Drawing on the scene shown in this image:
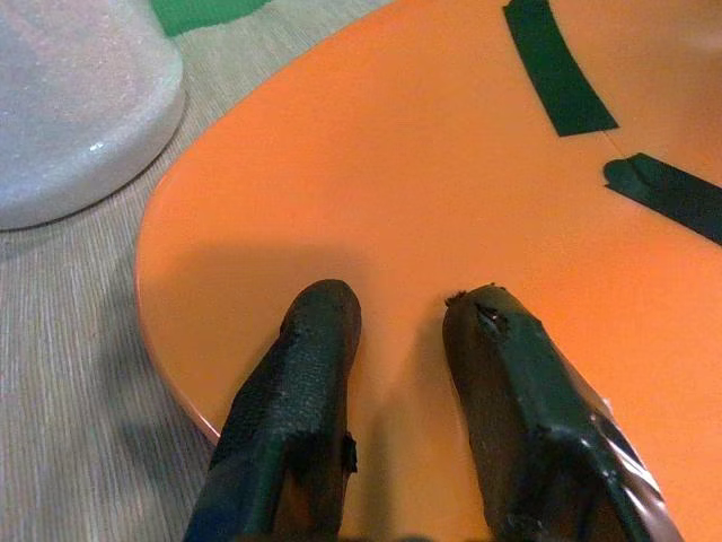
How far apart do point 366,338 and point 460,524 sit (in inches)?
1.66

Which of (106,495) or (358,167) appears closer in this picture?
(106,495)

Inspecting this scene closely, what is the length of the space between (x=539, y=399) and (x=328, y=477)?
0.03 m

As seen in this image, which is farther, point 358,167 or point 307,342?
point 358,167

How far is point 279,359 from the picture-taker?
0.230 ft

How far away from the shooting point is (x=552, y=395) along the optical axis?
0.207ft

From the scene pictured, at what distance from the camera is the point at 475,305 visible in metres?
0.09

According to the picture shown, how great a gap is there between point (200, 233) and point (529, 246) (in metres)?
0.09

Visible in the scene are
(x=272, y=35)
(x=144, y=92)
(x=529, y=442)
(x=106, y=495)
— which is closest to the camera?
(x=529, y=442)

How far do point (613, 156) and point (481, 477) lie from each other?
4.00 inches

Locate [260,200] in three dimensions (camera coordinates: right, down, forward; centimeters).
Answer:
(-3.0, -2.0, 13.2)

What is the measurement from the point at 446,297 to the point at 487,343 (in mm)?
37

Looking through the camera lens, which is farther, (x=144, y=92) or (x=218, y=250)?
(x=144, y=92)

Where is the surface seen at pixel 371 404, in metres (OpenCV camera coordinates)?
(0.002, 0.028, 0.096)

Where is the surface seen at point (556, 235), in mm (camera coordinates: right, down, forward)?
(50, -9, 119)

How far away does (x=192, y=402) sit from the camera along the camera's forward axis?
0.10 meters

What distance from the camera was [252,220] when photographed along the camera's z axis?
0.419 ft

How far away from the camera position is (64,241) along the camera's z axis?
0.16m

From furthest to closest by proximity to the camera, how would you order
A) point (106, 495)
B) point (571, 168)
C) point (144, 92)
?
point (144, 92) → point (571, 168) → point (106, 495)

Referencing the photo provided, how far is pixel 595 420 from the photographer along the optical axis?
0.200 feet

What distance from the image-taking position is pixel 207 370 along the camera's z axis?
0.10 m

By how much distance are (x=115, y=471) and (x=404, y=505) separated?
2.80 inches

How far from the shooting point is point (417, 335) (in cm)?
10.6
